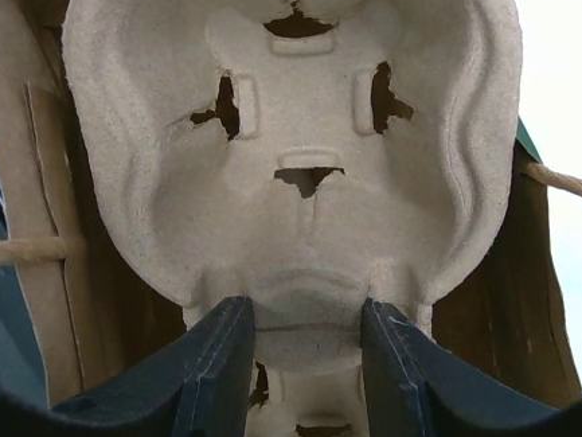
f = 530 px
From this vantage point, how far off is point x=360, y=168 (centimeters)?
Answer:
16.7 centimeters
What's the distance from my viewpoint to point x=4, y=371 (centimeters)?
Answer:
37.6 centimeters
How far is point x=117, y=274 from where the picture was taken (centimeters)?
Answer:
15.8 centimeters
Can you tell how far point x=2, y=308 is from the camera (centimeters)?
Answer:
37.5 centimeters
